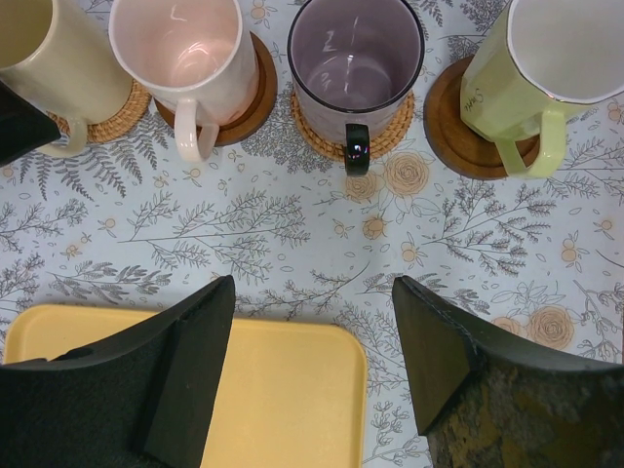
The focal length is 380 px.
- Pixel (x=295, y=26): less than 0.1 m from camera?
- nope
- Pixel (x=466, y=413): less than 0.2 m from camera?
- yep
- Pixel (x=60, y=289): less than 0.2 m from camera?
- nope
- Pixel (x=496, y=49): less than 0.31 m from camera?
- yep
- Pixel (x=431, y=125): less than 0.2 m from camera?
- nope
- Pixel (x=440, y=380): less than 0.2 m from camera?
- yep
